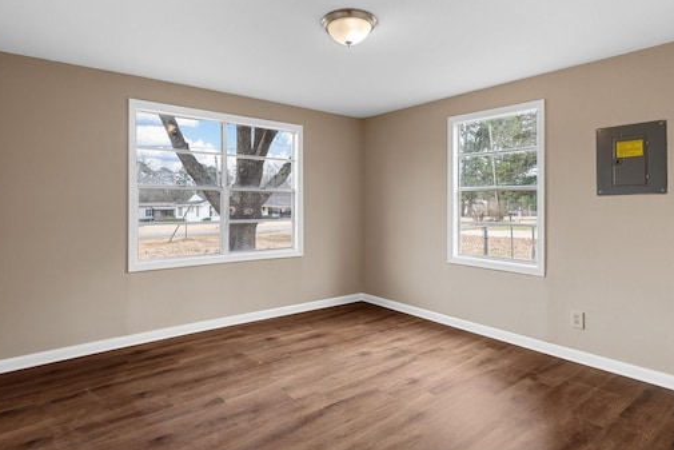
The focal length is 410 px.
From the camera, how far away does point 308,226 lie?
501 cm

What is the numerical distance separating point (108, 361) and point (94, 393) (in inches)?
23.7

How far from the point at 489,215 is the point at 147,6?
348cm

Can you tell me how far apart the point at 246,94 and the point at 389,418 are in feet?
11.0

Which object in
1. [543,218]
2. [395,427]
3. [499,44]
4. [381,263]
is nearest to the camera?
[395,427]

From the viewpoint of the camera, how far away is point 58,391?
2.83 meters

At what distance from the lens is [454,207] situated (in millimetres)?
4473

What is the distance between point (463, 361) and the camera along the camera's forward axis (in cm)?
351

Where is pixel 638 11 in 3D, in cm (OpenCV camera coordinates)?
(183, -130, 252)

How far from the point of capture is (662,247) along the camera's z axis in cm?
309

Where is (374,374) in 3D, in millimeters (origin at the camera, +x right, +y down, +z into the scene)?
(286, 1158, 3232)

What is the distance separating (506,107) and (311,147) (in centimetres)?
220

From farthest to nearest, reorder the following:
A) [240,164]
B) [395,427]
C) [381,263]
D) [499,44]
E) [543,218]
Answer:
[381,263] > [240,164] > [543,218] > [499,44] > [395,427]

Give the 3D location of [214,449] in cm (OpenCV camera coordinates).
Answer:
(-66, 121, 222)

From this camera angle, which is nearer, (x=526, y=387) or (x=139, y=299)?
(x=526, y=387)

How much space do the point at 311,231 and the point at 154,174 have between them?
6.35 feet

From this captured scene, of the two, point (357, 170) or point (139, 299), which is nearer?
point (139, 299)

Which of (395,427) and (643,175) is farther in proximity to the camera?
(643,175)

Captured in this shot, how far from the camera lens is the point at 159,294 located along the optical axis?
389cm

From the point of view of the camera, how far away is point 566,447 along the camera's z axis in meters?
2.30

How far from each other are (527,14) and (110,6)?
8.39ft

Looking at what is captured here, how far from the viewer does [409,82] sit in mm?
3909

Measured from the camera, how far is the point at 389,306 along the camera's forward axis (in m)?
5.23
